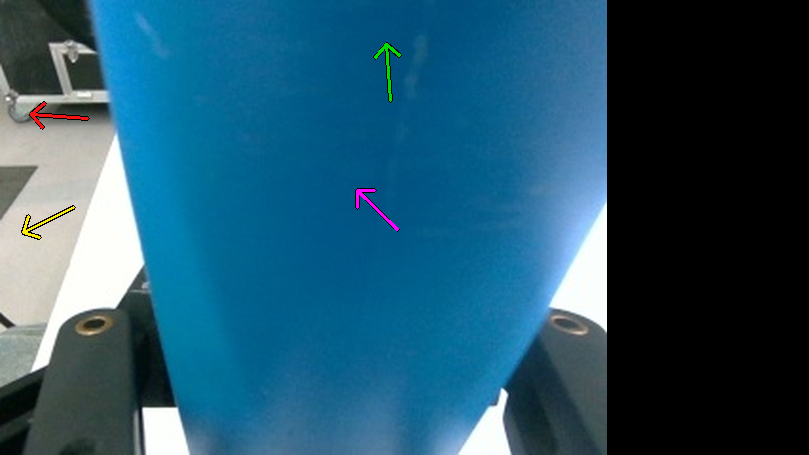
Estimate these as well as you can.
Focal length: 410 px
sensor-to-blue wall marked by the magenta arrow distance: 4.1 centimeters.
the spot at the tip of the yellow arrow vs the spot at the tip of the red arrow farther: The spot at the tip of the red arrow.
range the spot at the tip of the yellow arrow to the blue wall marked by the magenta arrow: 159.1 centimeters.
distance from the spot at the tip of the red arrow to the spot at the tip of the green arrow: 250.2 centimeters.
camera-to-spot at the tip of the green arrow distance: 3.4 centimeters.
